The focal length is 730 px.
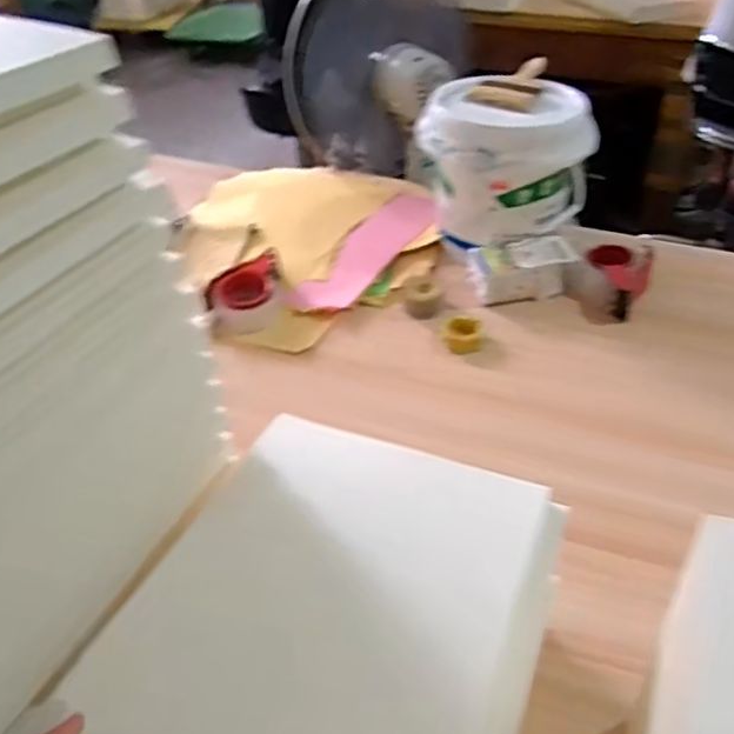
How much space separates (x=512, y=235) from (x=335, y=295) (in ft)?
0.983

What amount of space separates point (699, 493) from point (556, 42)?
1818 mm

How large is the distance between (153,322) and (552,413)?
2.399ft

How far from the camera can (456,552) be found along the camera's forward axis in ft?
1.862

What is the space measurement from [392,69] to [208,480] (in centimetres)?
99.1

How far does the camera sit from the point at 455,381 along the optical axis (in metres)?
1.144

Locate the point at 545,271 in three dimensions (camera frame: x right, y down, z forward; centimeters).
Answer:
(28.0, -14.9, 112.1)

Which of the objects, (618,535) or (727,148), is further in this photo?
(727,148)

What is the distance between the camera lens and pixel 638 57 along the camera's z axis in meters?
2.383

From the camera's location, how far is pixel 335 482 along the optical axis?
2.084 ft

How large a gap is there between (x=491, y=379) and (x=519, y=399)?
55 mm

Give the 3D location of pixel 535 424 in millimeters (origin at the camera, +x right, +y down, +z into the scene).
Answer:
(268, 91, 1132)

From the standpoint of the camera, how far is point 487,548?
22.25 inches

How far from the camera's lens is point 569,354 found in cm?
112.3

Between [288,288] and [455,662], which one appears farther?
[288,288]

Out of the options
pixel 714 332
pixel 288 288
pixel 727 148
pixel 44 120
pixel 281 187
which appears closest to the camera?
pixel 44 120

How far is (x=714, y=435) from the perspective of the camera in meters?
1.029

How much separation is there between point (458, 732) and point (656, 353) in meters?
0.769

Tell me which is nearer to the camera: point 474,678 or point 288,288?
point 474,678

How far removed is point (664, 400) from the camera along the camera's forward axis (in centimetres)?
107.1

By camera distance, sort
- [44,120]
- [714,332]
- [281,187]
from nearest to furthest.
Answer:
1. [44,120]
2. [714,332]
3. [281,187]

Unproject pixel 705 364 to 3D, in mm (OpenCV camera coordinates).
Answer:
(503, -4, 1043)

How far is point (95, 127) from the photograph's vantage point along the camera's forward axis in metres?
0.495
